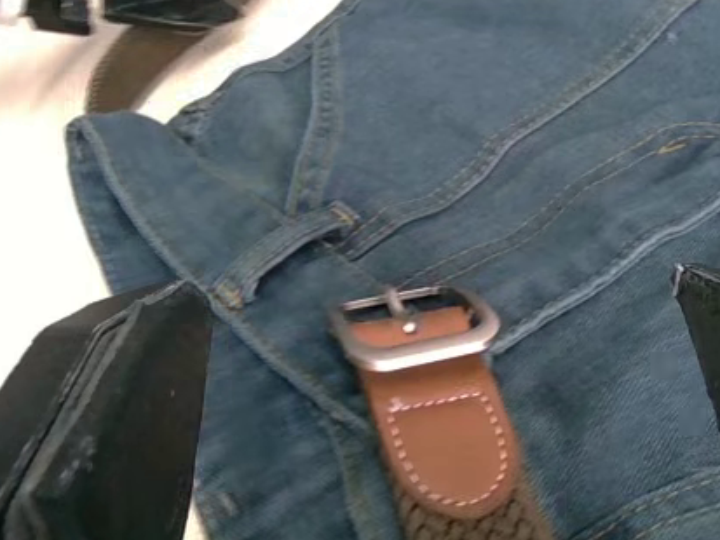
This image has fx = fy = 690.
hey which is further back, the point at x=166, y=479 or the point at x=672, y=450
Answer:
the point at x=672, y=450
How far off is the point at x=243, y=32 from whoever took this picture? Roughly is fine.
Answer:
15 in
camera distance: the point at x=194, y=452 less than the point at x=611, y=21? True or false?
Answer:
true
Depth estimate for the point at x=257, y=429, please. Roughly is fine.
Answer:
7 in
Give me the range from the camera to the point at x=213, y=258. Roughly is fine.
Answer:
9 in
For the log: distance between the point at x=672, y=450 and the point at x=166, y=479? Roughly is fine.
Answer:
4 in
